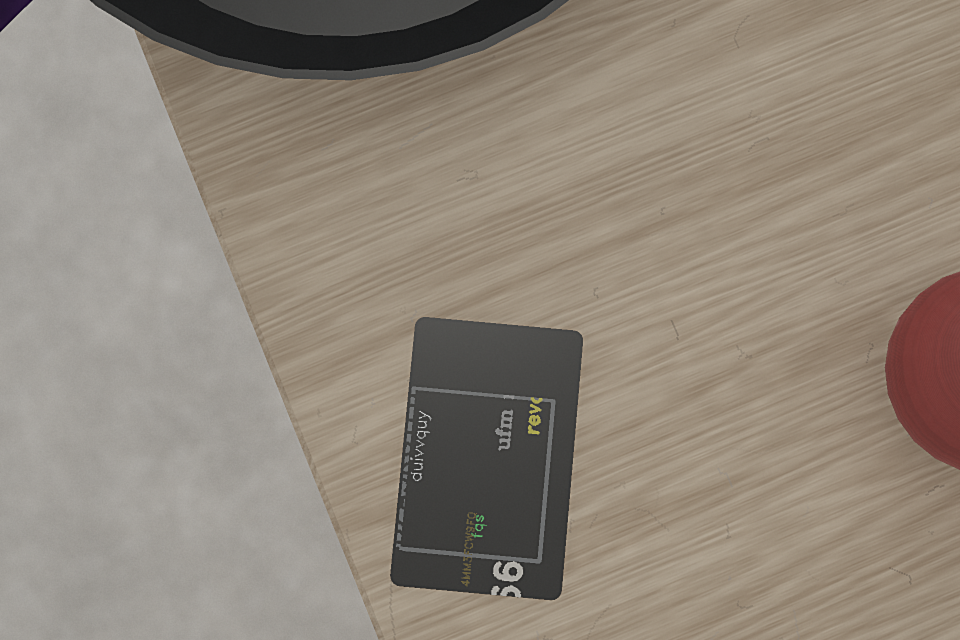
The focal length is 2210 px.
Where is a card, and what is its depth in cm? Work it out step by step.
Location: (487, 458)
Edges: (475, 592), (499, 324)
Apparent span = √((499 − 475)² + (592 − 324)²) = 269 px
Physical span ≈ 8.5 cm
Distance = focal length × physical span ÷ apparent span = 2210 × 8.5 ÷ 269 = 69.8 cm
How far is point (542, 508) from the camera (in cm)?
69.5
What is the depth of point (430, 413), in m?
0.700
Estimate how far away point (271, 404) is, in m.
1.584
